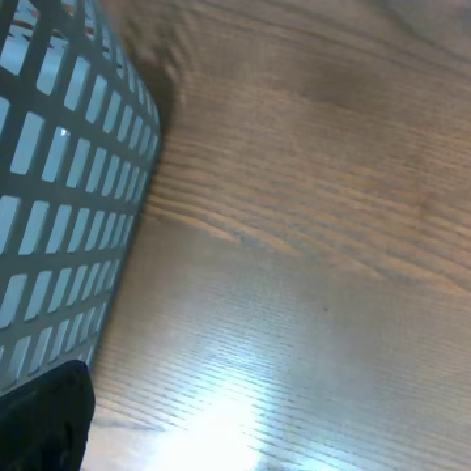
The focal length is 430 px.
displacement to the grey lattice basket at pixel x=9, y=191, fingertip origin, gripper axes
120 mm left; 10 mm up; 99 mm forward
